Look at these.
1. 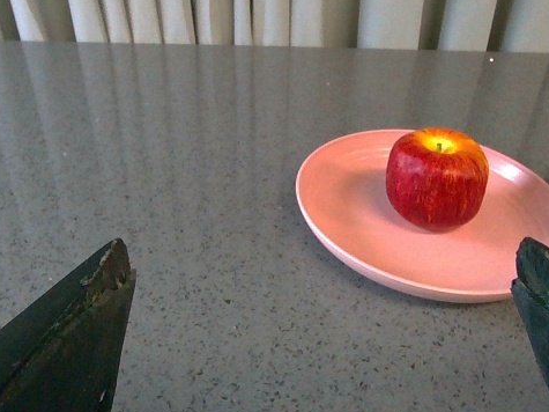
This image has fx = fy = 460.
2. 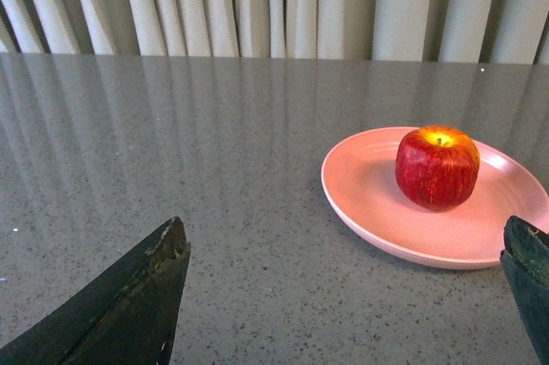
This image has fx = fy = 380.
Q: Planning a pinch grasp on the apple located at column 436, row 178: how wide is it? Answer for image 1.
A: ~6.7 cm
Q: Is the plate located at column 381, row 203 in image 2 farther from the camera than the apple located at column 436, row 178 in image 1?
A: Yes
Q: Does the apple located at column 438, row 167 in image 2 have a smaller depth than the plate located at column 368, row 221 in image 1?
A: Yes
